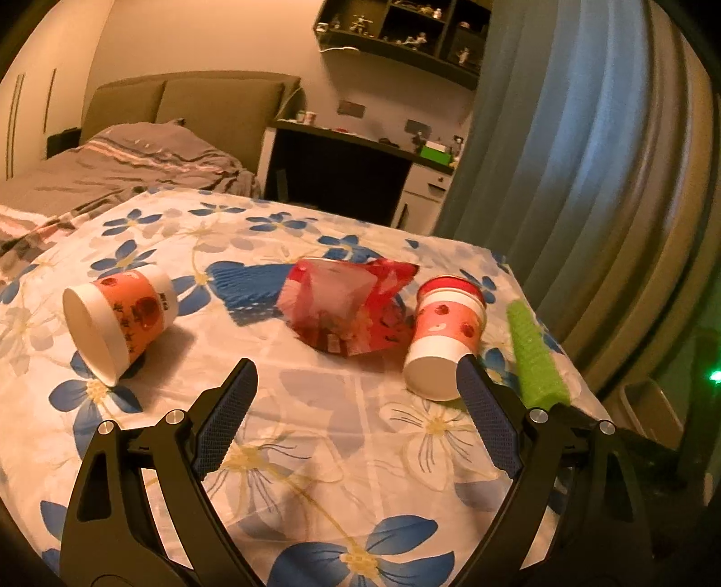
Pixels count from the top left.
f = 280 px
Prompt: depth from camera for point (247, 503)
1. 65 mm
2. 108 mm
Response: 2.

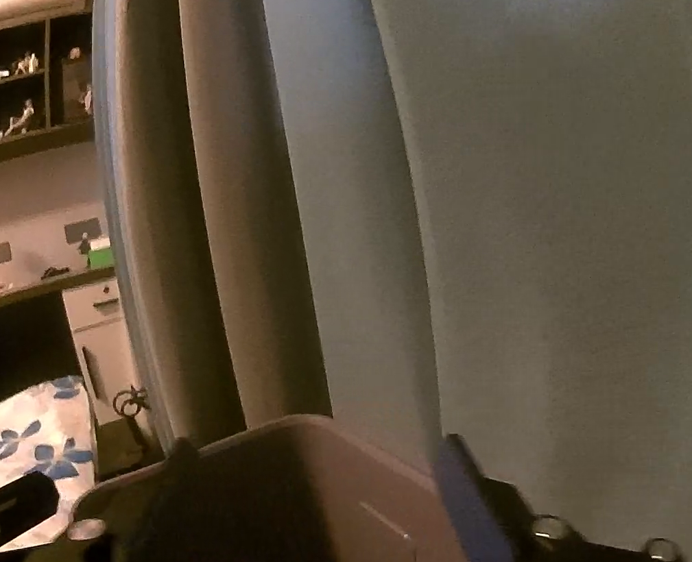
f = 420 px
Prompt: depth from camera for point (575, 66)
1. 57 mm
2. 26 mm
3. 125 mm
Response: 3.

